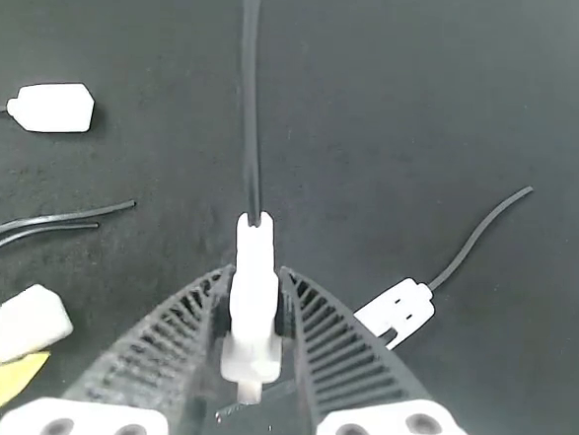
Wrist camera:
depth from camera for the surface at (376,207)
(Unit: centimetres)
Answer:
That's 32.3 centimetres.
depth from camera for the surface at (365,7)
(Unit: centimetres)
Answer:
That's 38.7 centimetres.
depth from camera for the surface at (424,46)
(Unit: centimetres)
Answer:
That's 37.7 centimetres.
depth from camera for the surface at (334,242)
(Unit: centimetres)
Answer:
That's 31.2 centimetres.
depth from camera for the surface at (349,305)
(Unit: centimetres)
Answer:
That's 29.7 centimetres.
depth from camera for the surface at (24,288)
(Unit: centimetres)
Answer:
That's 28.7 centimetres.
